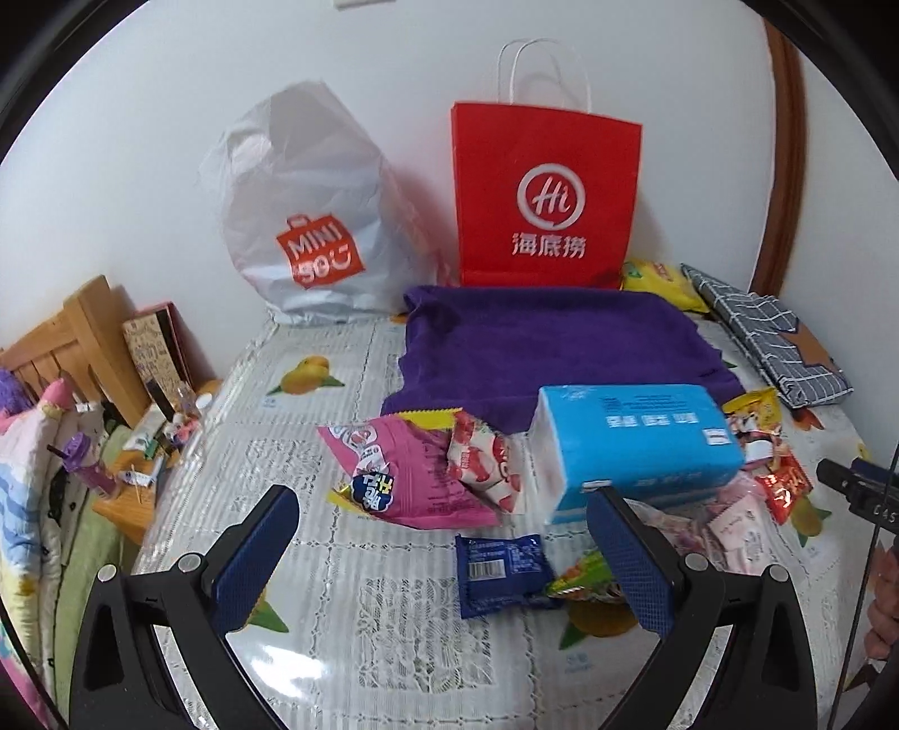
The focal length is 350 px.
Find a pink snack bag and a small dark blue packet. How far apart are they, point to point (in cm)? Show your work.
Pink snack bag: pixel (400, 457), depth: about 19.4 cm
Small dark blue packet: pixel (500, 574), depth: about 18.0 cm
Difference in the image plane: about 9.0 cm
Depth difference = 19.4 - 18.0 = 1.4 cm
Total distance = sqrt(difference in the image plane^2 + depth difference^2) = sqrt(9.0^2 + 1.4^2) = 9.1 cm
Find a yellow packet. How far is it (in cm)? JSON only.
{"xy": [663, 279], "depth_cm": 44.3}
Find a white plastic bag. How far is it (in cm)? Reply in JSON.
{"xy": [319, 226], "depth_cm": 33.7}
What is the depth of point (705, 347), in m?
0.31
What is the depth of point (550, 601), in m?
0.17
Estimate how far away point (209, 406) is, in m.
0.33
